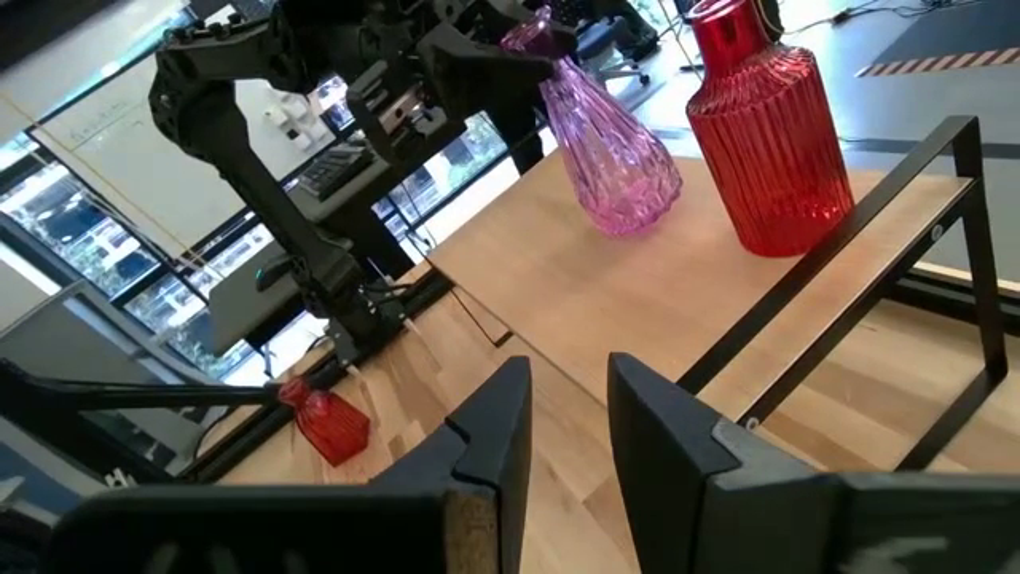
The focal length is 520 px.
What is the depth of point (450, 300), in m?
0.79
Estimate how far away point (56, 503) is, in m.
1.61
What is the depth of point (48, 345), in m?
1.57
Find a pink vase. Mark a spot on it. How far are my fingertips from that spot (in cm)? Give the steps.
Where the fingertips would meet: at (571, 375), depth: about 10.9 cm
Pink vase: at (606, 152), depth: about 33.3 cm
Forward = object depth - fingertip depth = 33.3 - 10.9 = 22.4 cm
Right of the fingertips: about 4.4 cm
Down from the fingertips: about -10.6 cm
Total distance = sqrt(forward^2 + right^2 + down^2) = sqrt(22.4^2 + 4.4^2 + (-10.6)^2) = 25.2 cm
